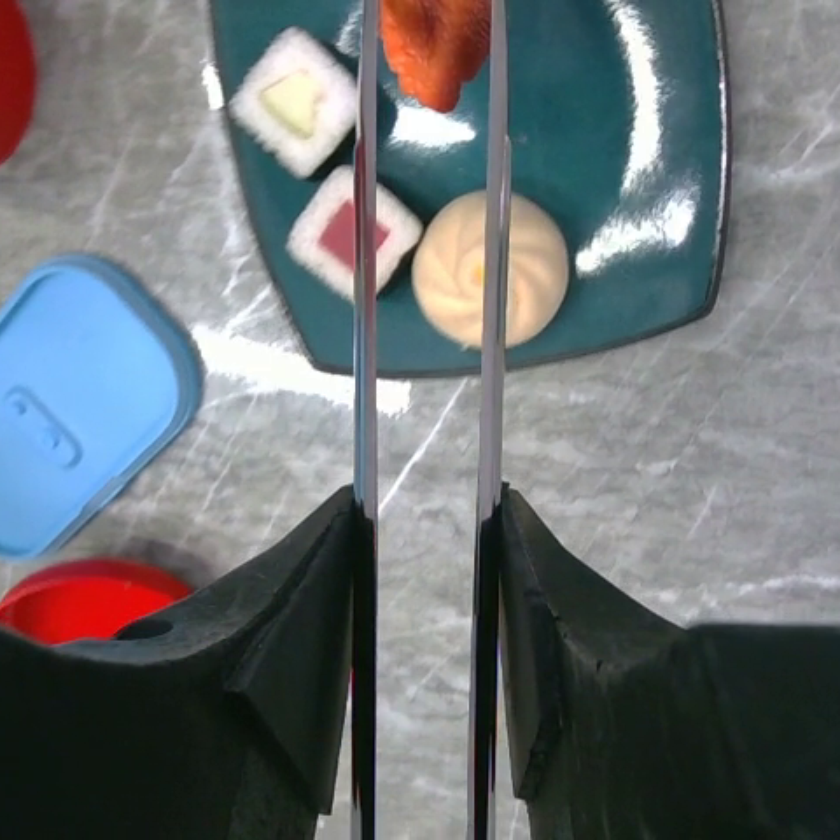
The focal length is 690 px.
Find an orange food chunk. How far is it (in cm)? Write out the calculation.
Position in the image: (434, 44)
Edges: (385, 56), (487, 56)
Size in pixels = 487 − 385 = 102 px
Real size ≈ 2.9 cm
Distance from the camera = focal length × real size ÷ size in pixels = 690 × 2.9 ÷ 102 = 19.6 cm
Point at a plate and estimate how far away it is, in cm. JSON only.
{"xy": [615, 105], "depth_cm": 24.9}
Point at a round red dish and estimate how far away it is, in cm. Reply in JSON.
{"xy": [83, 595], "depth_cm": 36.0}
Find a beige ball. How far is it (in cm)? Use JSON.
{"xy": [534, 270], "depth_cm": 24.8}
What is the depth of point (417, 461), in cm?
32.7
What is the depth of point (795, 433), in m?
0.291
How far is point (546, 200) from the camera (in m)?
0.264
